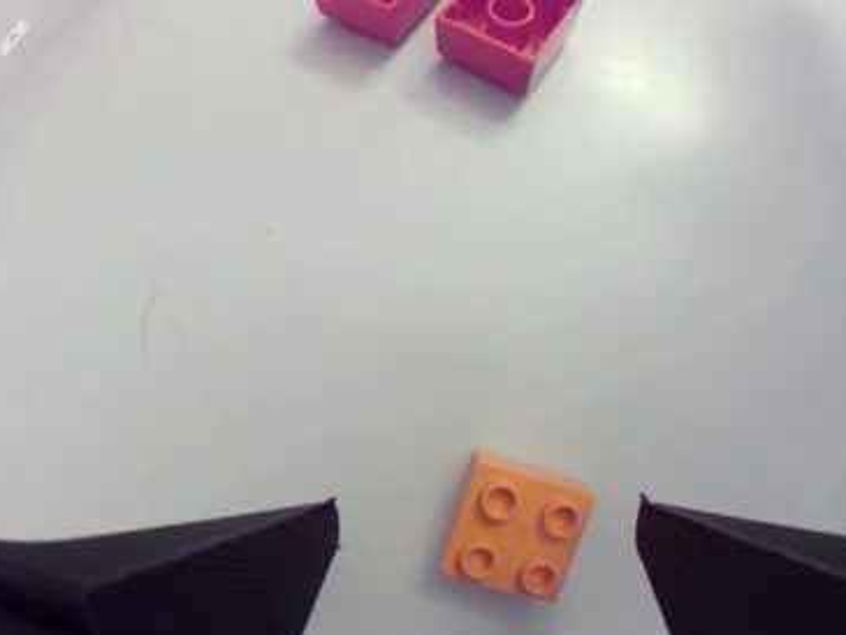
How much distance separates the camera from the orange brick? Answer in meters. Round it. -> ~0.13m
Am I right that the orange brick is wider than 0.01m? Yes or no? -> Yes
